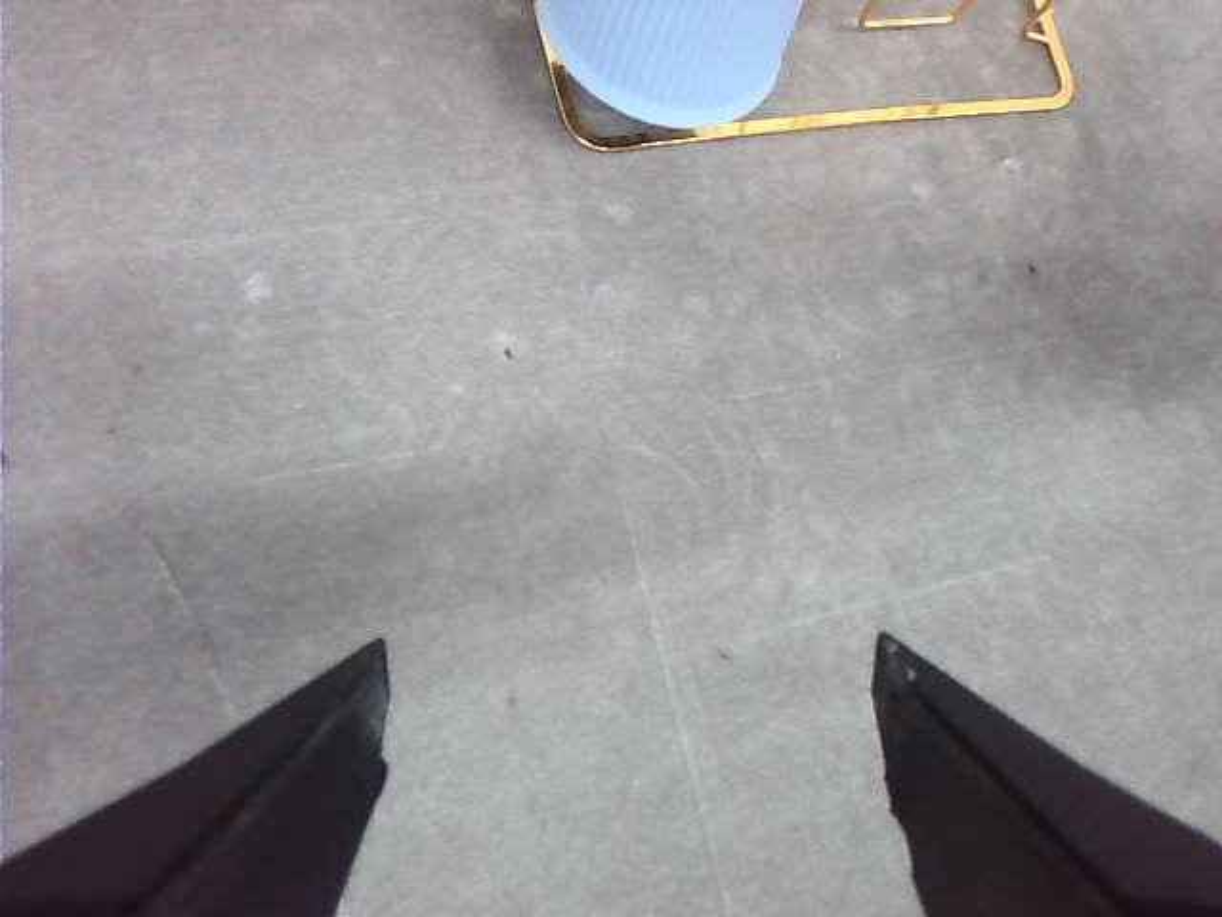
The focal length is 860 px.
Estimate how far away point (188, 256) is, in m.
0.275
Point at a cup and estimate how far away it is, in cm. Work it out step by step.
Position in the image: (669, 62)
Endpoints: (564, 63), (779, 63)
Span in pixels = 779 - 564 = 215 px
Actual span ≈ 6.9 cm
Depth = focal length · actual span / span in pixels = 860 · 6.9 / 215 = 27.6 cm
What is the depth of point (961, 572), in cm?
31.1
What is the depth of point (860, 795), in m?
0.280
